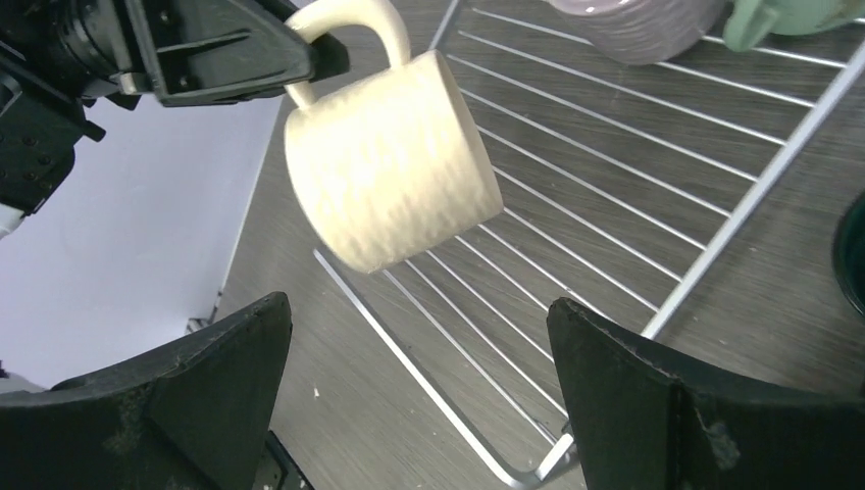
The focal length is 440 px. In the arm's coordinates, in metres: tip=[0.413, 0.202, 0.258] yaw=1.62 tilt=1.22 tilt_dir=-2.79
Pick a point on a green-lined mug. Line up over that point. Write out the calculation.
Green-lined mug: pixel (743, 30)
Spot straight below the gripper: (623, 334)
Error right in the picture ~ 0.104 m
Error up in the picture ~ 0.158 m
Picture right, in the arm's axes = (cos(yaw), sin(yaw)) = (cos(1.62), sin(1.62)) = (-0.049, 0.999)
Picture up, in the arm's axes = (-sin(yaw), cos(yaw)) = (-0.999, -0.049)
Move = error right * picture right + error up * picture up = 0.104 * (-0.049, 0.999) + 0.158 * (-0.999, -0.049) = (-0.163, 0.096) m
New position = tip + move = (0.413, 0.202) + (-0.163, 0.096) = (0.250, 0.298) m
Distance to move = sqrt((-0.163)**2 + 0.096**2) = 0.189 m
Lined up to begin with (within 0.02 m)? 0.189 >= 0.02, so no
